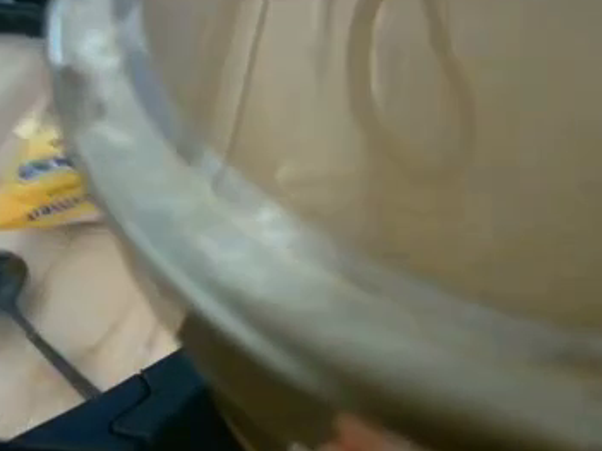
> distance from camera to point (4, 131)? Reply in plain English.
Roughly 42.0 cm from the viewpoint.
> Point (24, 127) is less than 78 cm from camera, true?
Yes
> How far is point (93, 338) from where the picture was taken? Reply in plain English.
About 30.0 cm from the camera.
